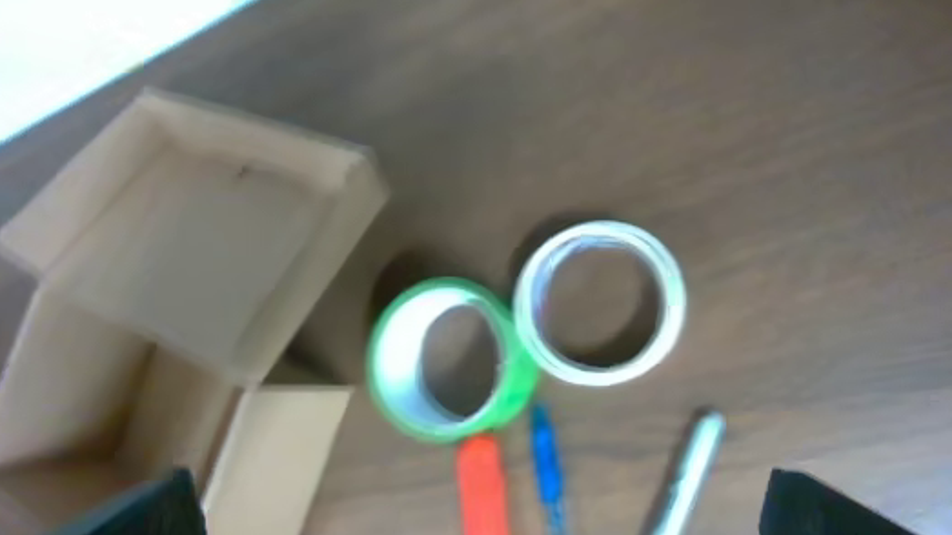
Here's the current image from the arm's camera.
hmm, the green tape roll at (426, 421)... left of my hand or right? left
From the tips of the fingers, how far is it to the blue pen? approximately 26.1 cm
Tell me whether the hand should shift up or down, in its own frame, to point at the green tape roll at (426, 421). down
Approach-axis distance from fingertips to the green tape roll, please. approximately 20.9 cm
